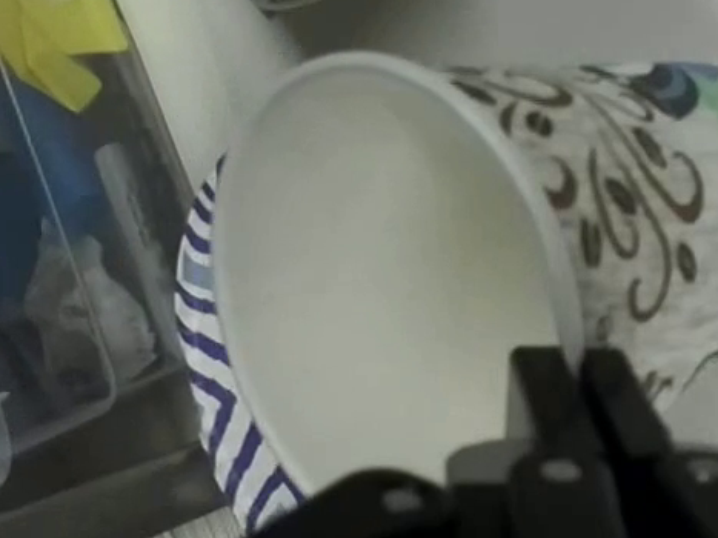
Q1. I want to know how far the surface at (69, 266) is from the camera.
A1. The camera is 39.1 centimeters from the surface at (69, 266).

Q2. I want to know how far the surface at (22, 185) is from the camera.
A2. The camera is 39.5 centimeters from the surface at (22, 185).

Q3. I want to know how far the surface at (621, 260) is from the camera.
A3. The camera is 18.8 centimeters from the surface at (621, 260).

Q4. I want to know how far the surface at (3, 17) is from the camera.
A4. The camera is 42.0 centimeters from the surface at (3, 17).

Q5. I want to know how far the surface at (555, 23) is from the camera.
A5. The camera is 29.2 centimeters from the surface at (555, 23).

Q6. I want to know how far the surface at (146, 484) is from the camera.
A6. The camera is 40.2 centimeters from the surface at (146, 484).

